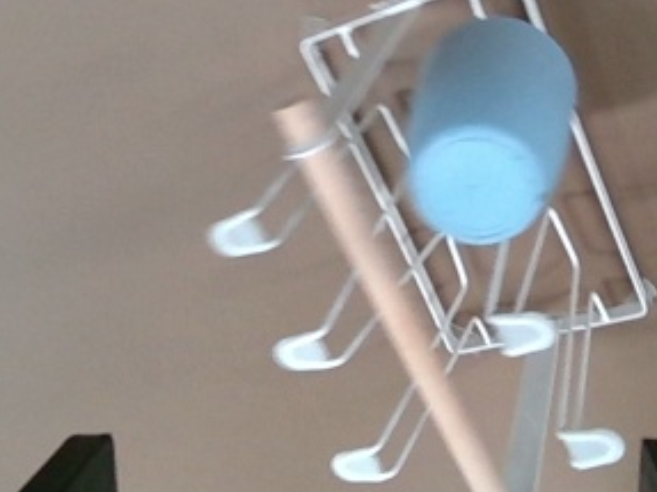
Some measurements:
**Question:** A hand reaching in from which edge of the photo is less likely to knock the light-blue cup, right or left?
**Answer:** left

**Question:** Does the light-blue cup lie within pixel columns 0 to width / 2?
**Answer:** no

